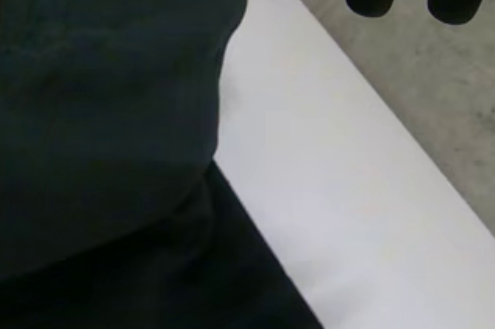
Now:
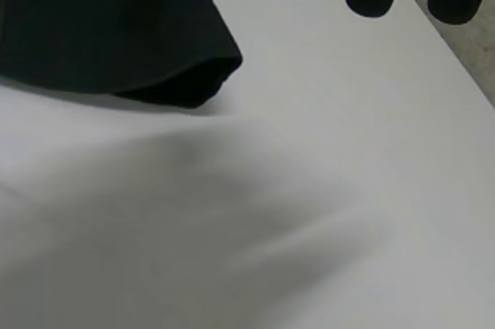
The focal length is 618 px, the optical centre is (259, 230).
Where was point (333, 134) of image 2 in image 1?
[312, 260]
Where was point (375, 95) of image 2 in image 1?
[351, 212]
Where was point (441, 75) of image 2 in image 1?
[414, 179]
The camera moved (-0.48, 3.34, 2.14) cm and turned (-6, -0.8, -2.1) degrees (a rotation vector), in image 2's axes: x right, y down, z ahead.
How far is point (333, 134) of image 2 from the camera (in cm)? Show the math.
Match in image 1: (312, 260)
Lens distortion: small
Corrected for the turn = (312, 260) rotated by (6, 0.8, 2.1) degrees = (321, 197)
Shift in y = 197 - 134 = 63 px
Pixels from centre = 197 - 230 = -33 px
Depth = (focal length * move down - pixels from centre * move ahead) / shift = (618 * 3.34 - (-33) * 2.14) / 63 = (2064.12 - (-70.62)) / 63 = 2134.74 / 63 = 33.9 cm
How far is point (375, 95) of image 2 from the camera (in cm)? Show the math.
Match in image 1: (351, 212)
Lens distortion: small
Corrected for the turn = (351, 212) rotated by (6, 0.8, 2.1) degrees = (362, 150)
Shift in y = 150 - 95 = 55 px
Pixels from centre = 150 - 230 = -80 px
Depth = (focal length * move down - pixels from centre * move ahead) / shift = (618 * 3.34 - (-80) * 2.14) / 55 = (2064.12 - (-171.2)) / 55 = 2235.32 / 55 = 40.6 cm
